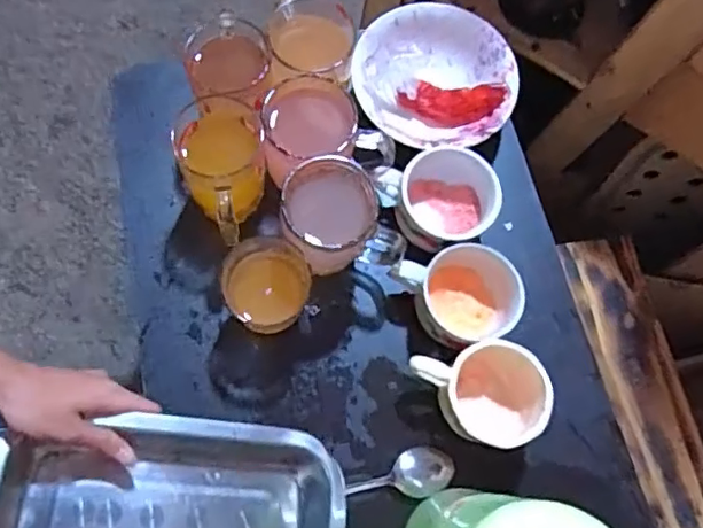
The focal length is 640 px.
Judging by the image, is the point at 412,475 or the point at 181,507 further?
the point at 412,475

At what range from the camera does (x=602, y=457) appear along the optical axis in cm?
58.7

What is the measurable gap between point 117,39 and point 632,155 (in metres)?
1.094

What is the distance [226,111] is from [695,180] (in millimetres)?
638

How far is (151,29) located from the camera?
1.363m

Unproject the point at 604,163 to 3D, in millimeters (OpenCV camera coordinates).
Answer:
(333, -138, 865)

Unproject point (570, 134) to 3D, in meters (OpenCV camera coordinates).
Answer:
(0.267, -0.163, 0.795)

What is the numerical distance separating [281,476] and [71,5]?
1.284 m

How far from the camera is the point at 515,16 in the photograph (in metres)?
0.745

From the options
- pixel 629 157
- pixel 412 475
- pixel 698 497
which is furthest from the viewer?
pixel 629 157

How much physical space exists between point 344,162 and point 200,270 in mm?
181

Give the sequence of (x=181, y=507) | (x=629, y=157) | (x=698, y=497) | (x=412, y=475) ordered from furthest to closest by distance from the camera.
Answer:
(x=629, y=157) → (x=698, y=497) → (x=412, y=475) → (x=181, y=507)

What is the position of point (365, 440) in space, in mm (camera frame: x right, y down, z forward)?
(9, 145, 571)

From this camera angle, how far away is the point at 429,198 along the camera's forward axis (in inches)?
24.32

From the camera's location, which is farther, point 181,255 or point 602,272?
point 602,272

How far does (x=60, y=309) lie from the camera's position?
1258mm

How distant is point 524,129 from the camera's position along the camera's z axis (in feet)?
2.898

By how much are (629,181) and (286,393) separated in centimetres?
56.8

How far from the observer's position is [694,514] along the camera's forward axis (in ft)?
2.276

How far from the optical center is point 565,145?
0.818 m

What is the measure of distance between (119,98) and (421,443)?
0.428 meters

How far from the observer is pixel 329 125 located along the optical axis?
57.7cm

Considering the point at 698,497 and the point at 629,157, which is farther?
the point at 629,157
